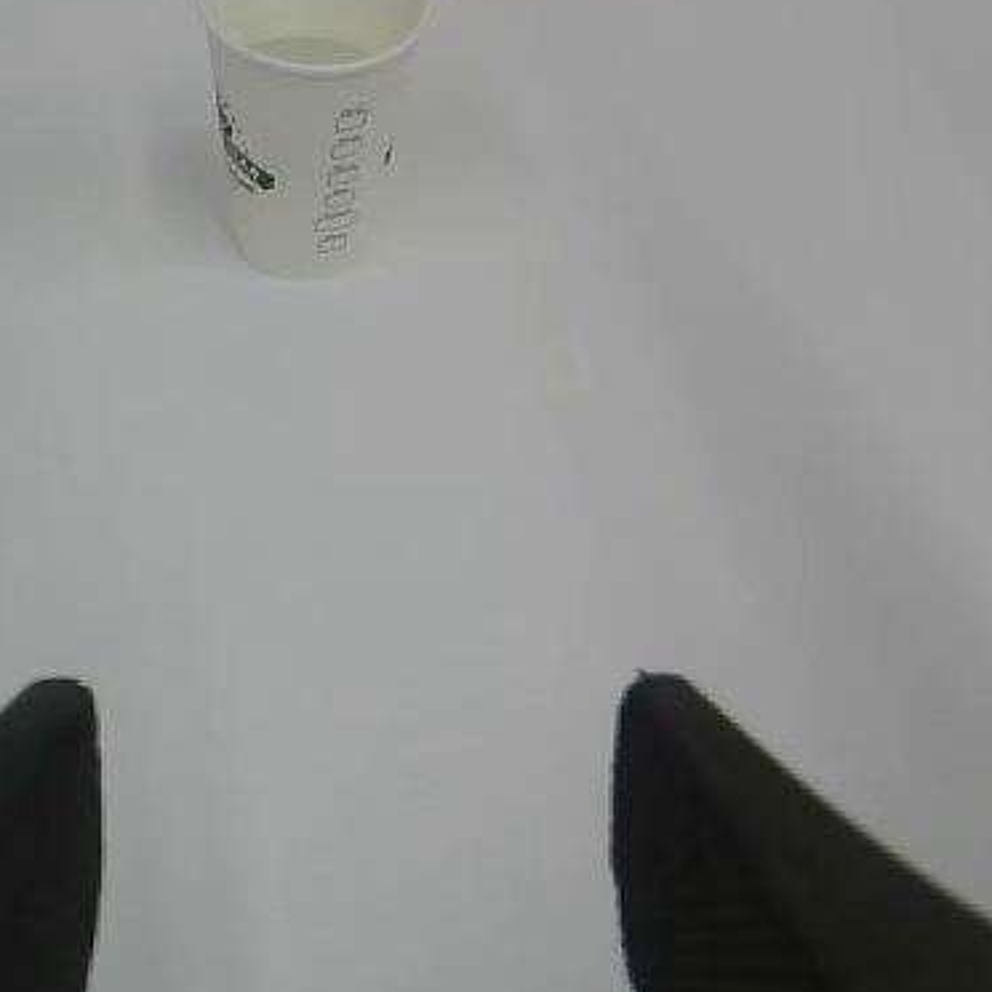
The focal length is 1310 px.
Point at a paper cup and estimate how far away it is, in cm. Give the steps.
Location: (313, 6)
Opposite edges: (217, 101), (401, 101)
Size in pixels = 401 - 217 = 184 px
Real size ~ 6.7 cm
Depth = focal length * real size / size in pixels = 1310 * 6.7 / 184 = 47.7 cm
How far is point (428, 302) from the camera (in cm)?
53.4
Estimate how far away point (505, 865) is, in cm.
38.7
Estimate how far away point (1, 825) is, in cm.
8.9
